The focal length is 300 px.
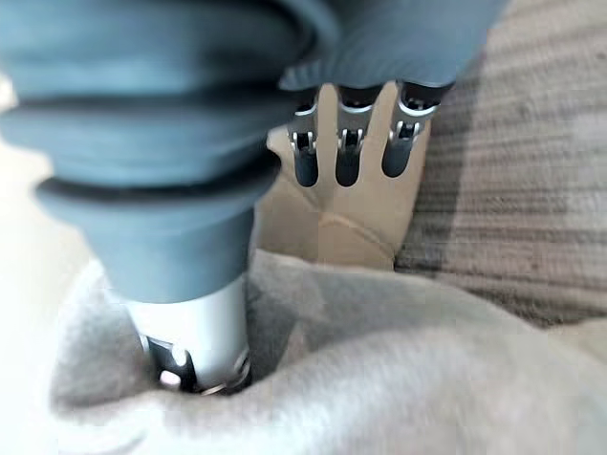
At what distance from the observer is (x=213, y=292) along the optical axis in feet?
0.21

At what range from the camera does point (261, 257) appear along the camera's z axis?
0.404 feet

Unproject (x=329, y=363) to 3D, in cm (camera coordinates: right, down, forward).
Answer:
(0.6, 3.1, 6.7)

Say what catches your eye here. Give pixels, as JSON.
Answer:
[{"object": "cushion", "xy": [380, 381]}]

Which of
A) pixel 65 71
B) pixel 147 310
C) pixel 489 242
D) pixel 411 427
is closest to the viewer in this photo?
pixel 65 71

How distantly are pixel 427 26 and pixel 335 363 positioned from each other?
7.3 cm

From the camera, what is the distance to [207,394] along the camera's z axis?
0.08 metres

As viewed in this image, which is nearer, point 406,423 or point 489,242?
point 406,423

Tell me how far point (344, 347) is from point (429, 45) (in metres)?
0.07

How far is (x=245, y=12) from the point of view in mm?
42

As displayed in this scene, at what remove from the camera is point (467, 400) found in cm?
7.7

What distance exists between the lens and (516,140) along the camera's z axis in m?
0.42

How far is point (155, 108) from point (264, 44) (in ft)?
0.07

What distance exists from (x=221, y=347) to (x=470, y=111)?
0.51 metres

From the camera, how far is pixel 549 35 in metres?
0.45

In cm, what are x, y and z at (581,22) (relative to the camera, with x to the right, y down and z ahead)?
(37.4, -27.6, 42.9)

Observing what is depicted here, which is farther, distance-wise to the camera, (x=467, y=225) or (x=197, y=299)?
(x=467, y=225)

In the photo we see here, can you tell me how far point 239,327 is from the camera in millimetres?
81
